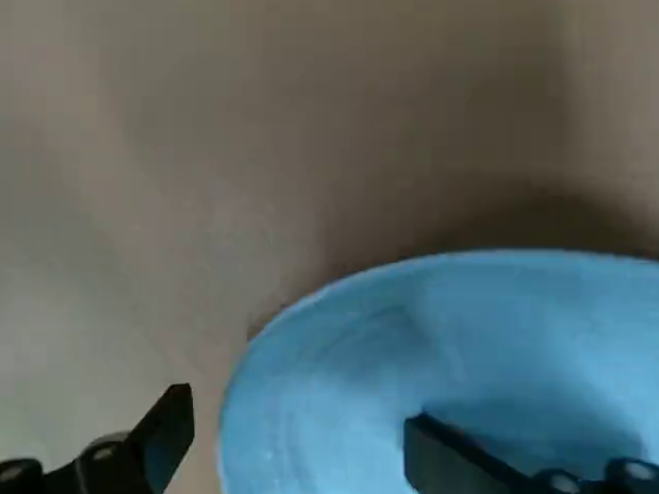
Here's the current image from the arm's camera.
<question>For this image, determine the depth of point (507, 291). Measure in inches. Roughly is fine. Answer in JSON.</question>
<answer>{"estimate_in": 4}</answer>
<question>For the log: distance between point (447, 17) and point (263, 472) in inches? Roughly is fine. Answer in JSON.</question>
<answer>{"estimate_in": 6}</answer>
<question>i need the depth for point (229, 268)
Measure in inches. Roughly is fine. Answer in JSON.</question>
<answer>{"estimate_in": 6}</answer>
